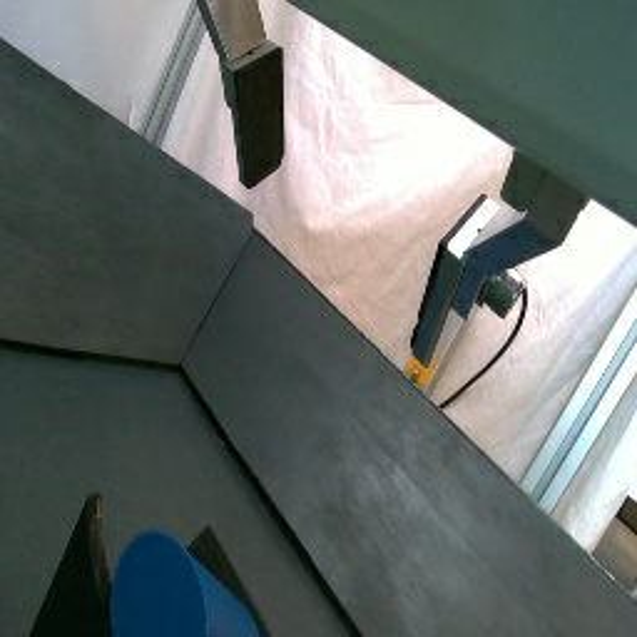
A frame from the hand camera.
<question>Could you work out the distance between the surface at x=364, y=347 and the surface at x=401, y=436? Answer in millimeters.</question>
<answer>Somewhere around 103 mm.</answer>
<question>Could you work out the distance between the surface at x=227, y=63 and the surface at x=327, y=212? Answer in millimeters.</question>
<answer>Somewhere around 528 mm.</answer>
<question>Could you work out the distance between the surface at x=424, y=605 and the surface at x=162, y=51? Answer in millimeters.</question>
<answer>Somewhere around 1000 mm.</answer>
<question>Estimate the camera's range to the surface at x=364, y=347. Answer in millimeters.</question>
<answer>Somewhere near 500 mm.</answer>
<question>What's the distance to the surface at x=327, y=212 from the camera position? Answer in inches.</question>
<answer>25.6 in or so.</answer>
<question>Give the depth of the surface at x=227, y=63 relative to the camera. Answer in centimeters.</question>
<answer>13.0 cm or so.</answer>
